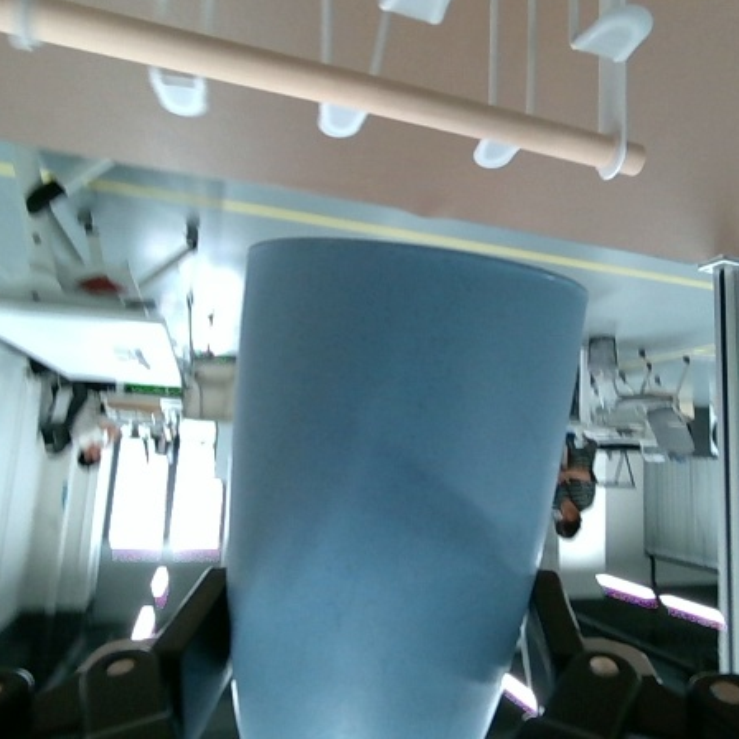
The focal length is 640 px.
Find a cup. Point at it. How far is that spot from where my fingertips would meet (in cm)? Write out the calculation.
Where the fingertips would meet: at (382, 592), depth ≈ 16.4 cm
Cup: at (393, 494), depth ≈ 12.4 cm
Ahead = object depth - fingertip depth = 12.4 - 16.4 = -4.0 cm
Right of the fingertips ≈ 0.5 cm
Down from the fingertips ≈ -3.4 cm
Straight-line distance = sqrt(ahead^2 + right^2 + down^2) = sqrt((-4.0)^2 + 0.5^2 + (-3.4)^2) = 5.3 cm
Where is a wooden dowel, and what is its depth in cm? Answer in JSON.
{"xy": [304, 78], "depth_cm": 22.6}
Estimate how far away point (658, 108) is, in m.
0.531
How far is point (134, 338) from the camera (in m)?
1.943
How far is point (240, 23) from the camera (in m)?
0.448
